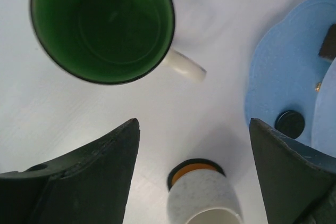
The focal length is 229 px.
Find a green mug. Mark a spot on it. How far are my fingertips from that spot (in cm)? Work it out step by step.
Where the fingertips would meet: at (194, 124), depth ≈ 14.9 cm
Green mug: at (103, 22), depth ≈ 25.9 cm
Forward = object depth - fingertip depth = 25.9 - 14.9 = 11.0 cm
Right of the fingertips ≈ -10.5 cm
Down from the fingertips ≈ -10.3 cm
Distance = sqrt(forward^2 + right^2 + down^2) = sqrt(11.0^2 + (-10.5)^2 + (-10.3)^2) = 18.4 cm
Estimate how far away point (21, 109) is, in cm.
27.1
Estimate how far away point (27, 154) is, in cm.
28.5
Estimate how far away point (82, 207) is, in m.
0.07
